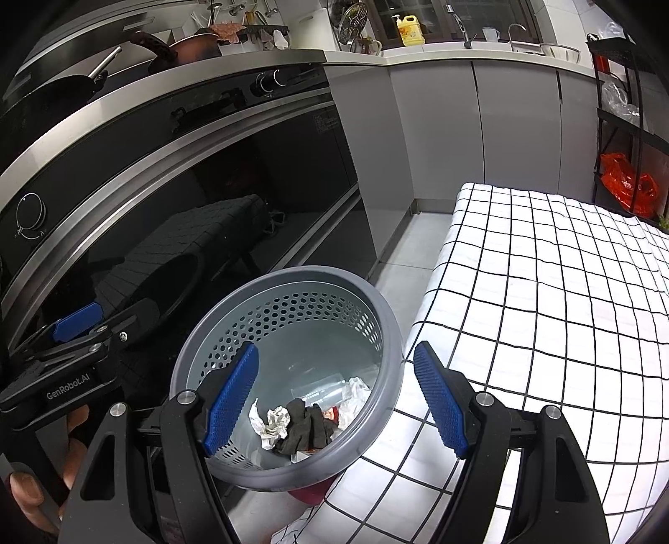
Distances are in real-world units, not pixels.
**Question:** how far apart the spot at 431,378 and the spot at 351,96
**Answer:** 775 millimetres

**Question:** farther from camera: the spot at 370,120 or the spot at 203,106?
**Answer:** the spot at 370,120

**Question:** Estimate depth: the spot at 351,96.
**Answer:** 600 millimetres

